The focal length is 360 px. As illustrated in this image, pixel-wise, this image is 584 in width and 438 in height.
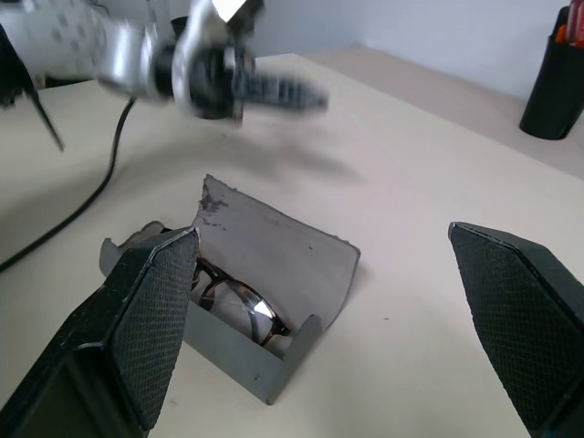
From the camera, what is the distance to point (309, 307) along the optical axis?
0.25m

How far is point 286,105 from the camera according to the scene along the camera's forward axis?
30.5 cm

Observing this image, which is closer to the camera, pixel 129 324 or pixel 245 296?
pixel 129 324

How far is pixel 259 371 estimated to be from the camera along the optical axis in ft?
0.63

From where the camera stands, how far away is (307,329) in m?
0.21

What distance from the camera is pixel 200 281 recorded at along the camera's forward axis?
24.6 centimetres

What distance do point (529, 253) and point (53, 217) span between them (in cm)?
36.3

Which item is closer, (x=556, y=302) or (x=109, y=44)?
(x=556, y=302)

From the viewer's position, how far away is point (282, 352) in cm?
21.7

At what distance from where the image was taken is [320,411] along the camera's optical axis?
0.638 feet

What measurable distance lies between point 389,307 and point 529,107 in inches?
15.89

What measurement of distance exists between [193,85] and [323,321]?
0.701 ft

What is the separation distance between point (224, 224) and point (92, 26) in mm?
192

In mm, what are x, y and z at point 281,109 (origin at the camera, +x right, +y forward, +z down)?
(-7, 309, -94)

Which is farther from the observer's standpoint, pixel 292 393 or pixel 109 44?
pixel 109 44

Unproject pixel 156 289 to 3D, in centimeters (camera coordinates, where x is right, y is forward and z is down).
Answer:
(-2.7, 7.3, 1.4)

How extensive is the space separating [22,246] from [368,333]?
0.928 feet

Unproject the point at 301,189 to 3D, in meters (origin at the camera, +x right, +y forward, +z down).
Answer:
(0.012, 0.365, -0.030)

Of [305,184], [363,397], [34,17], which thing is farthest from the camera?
[305,184]

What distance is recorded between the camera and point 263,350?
187mm

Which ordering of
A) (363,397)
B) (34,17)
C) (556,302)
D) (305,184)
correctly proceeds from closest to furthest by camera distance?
1. (556,302)
2. (363,397)
3. (34,17)
4. (305,184)

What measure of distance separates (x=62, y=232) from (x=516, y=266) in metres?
0.34

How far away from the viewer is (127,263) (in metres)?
0.07
